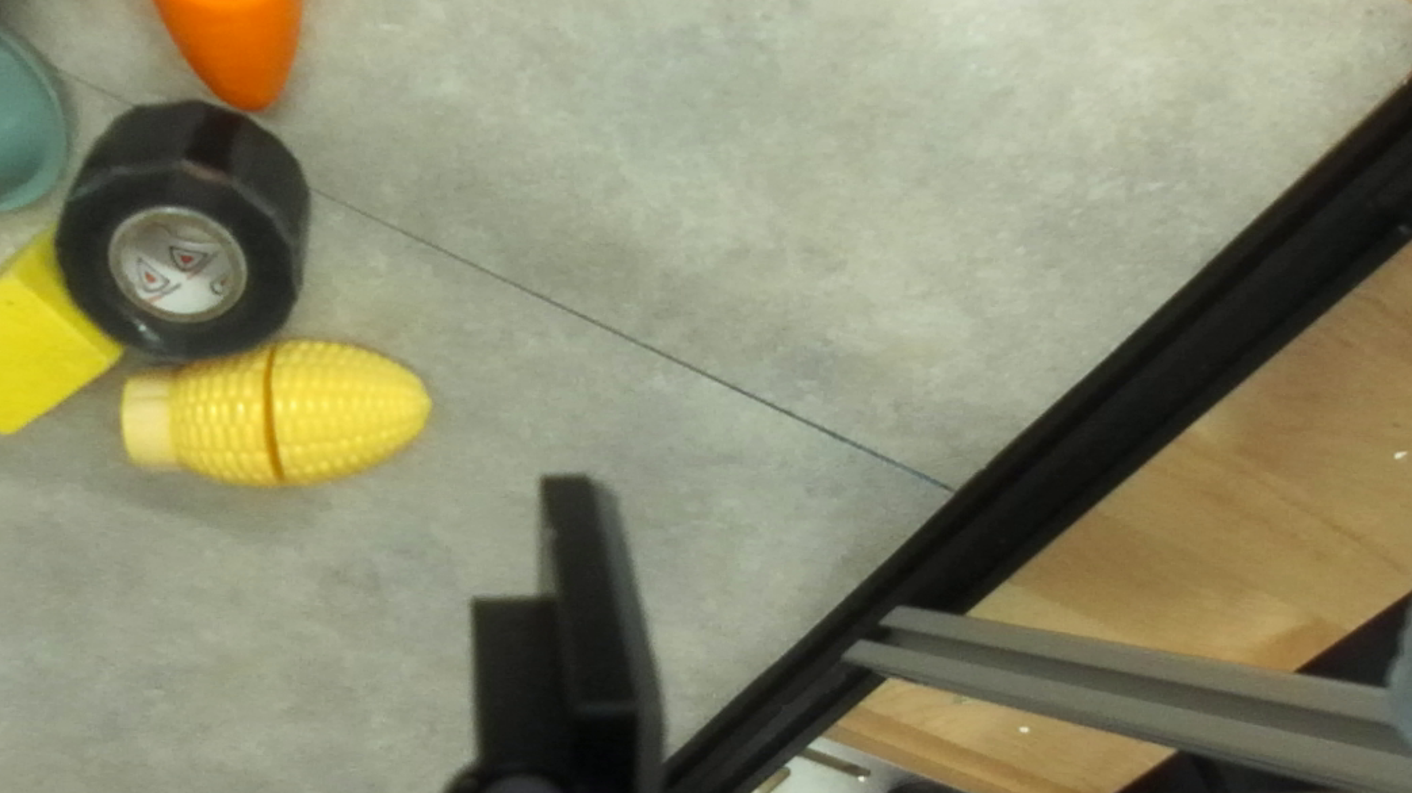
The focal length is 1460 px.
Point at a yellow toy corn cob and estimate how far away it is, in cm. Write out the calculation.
Pixel: (276, 409)
Endpoints: (122, 412), (431, 412)
Size in pixels = 431 − 122 = 309 px
Actual size ≈ 8.0 cm
Distance = focal length × actual size / size in pixels = 1460 × 8.0 / 309 = 37.8 cm
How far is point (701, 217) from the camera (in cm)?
36.1
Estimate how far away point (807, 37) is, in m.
0.328
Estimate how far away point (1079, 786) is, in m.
0.502
